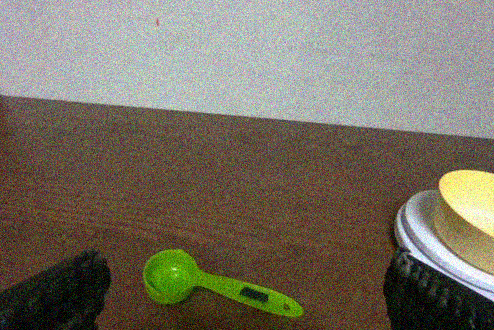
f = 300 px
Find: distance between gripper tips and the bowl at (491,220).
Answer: 342 millimeters
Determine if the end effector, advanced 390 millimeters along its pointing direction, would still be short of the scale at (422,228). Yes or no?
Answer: no
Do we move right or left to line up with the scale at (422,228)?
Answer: right
